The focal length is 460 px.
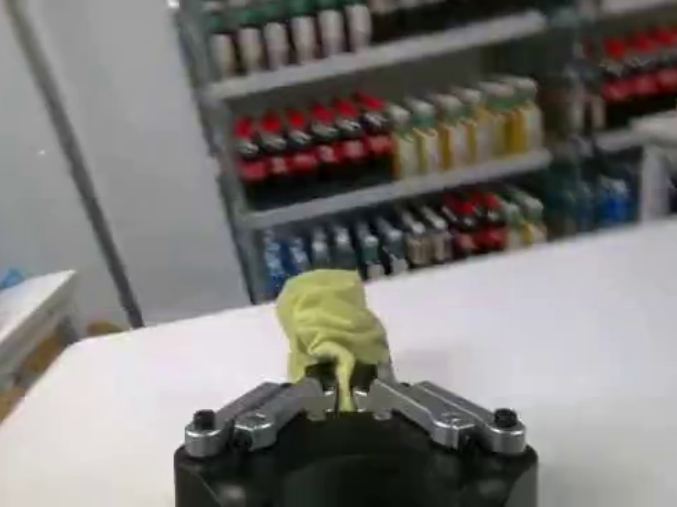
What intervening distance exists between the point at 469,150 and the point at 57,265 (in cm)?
170.6

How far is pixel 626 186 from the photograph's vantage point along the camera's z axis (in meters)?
1.40

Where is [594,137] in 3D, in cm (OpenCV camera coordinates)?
(67.6, -30.8, 124.0)

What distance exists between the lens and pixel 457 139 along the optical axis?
1.30 m

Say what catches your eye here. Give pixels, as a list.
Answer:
- cloth (332, 324)

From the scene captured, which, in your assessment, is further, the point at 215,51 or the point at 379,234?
the point at 379,234

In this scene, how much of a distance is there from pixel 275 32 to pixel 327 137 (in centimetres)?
29.8

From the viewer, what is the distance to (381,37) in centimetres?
123.5

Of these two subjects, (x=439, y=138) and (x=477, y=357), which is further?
(x=439, y=138)

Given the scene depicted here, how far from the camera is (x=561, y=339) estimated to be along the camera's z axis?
446 millimetres

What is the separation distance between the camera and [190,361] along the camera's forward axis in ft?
1.73

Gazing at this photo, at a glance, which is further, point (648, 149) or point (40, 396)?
point (648, 149)

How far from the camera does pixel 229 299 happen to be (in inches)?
79.73

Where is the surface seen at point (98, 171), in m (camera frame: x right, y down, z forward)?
(-0.963, -0.329, 1.770)

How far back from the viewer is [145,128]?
5.689 ft

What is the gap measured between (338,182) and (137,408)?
0.97m

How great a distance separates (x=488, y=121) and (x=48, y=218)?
1704mm

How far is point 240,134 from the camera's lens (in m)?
1.26
